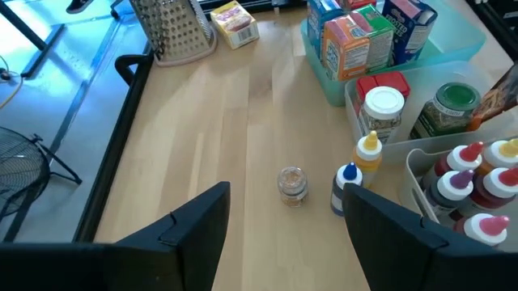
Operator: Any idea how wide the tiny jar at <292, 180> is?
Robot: Approx. 3.8 cm.
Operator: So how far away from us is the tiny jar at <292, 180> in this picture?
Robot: Approx. 34.1 cm.
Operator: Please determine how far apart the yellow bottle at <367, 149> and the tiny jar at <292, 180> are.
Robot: Approx. 10.0 cm.
